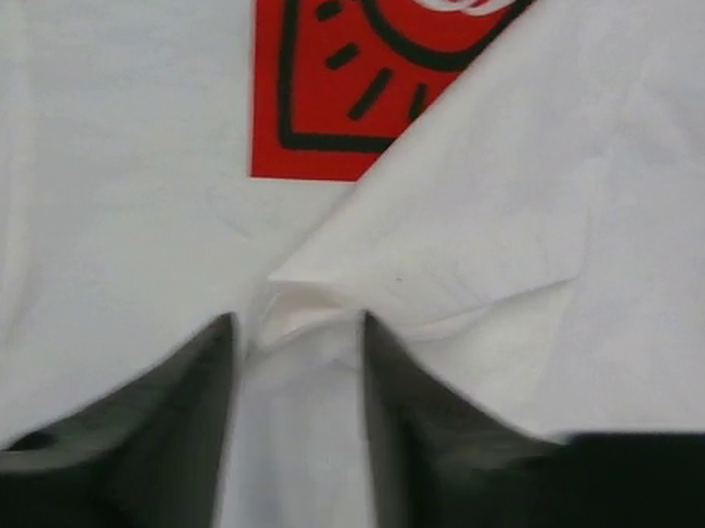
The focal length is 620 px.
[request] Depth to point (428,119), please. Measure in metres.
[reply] Depth: 0.245 m.
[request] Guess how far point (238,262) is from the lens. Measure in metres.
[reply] 0.238 m.
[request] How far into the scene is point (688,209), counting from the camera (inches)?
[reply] I'd say 11.4 in.
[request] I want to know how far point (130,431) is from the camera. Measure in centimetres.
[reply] I'd estimate 7.8 cm.
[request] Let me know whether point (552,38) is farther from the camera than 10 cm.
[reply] Yes.
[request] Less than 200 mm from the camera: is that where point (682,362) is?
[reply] No.
